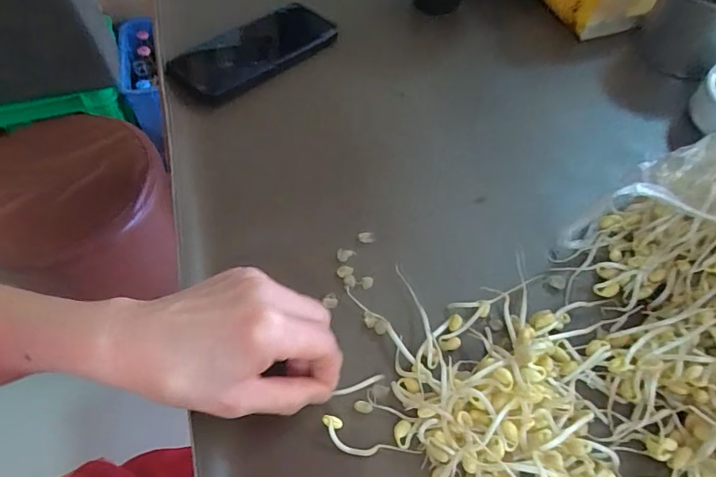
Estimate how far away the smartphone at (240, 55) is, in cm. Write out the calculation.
Edge pixels: (178, 91), (325, 17)
True size across the line of sight ≈ 16.3 cm
Apparent size = √((325 - 178)² + (91 - 17)²) = 165 px
Focal length ≈ 460 px
Distance = focal length · true size / apparent size = 460 · 16.3 / 165 = 45.4 cm
